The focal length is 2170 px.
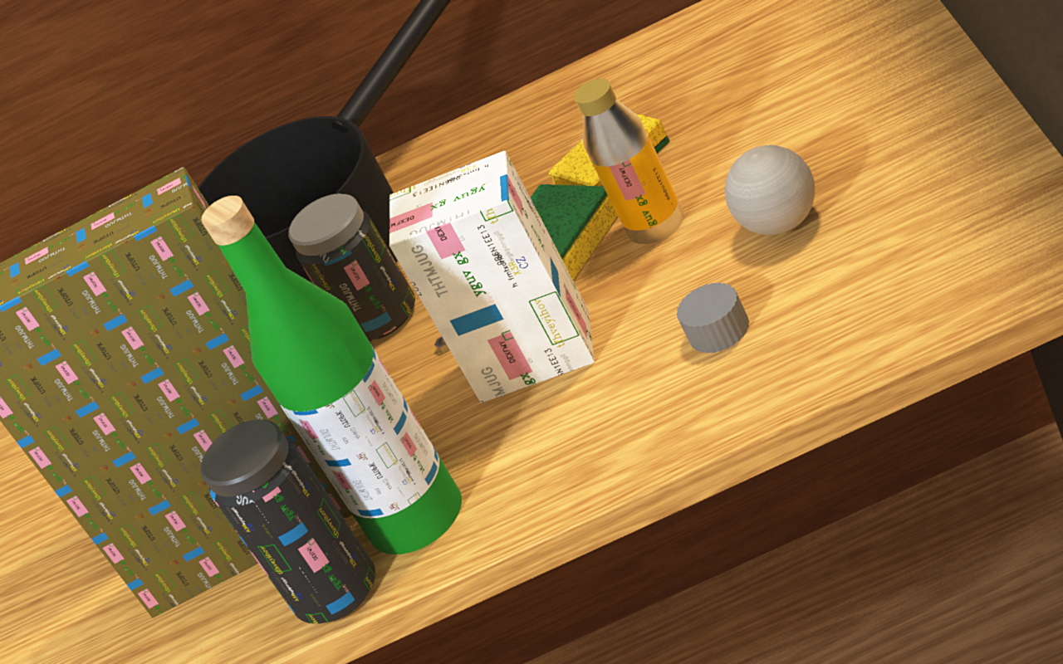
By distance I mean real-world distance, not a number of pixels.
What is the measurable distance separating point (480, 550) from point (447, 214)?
0.243m

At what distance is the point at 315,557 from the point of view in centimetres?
150.8

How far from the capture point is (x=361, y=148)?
6.016 feet

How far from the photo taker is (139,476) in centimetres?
156.4

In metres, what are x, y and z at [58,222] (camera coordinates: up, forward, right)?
(0.107, 2.102, -0.458)

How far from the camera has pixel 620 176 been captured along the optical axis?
1.691m

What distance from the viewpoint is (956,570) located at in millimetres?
2382

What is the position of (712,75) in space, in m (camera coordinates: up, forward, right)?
(0.222, 1.877, 0.157)

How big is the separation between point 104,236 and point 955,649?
3.869ft

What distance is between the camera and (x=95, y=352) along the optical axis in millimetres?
1499

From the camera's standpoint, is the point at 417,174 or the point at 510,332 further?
the point at 417,174

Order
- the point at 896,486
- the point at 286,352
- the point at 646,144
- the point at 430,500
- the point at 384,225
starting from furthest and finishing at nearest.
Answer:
the point at 896,486
the point at 384,225
the point at 646,144
the point at 430,500
the point at 286,352

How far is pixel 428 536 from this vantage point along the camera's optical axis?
61.67 inches

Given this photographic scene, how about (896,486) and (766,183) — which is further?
(896,486)

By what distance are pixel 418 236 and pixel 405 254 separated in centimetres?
1.8

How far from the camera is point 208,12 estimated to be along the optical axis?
200.8cm

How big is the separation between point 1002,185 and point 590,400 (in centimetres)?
34.5
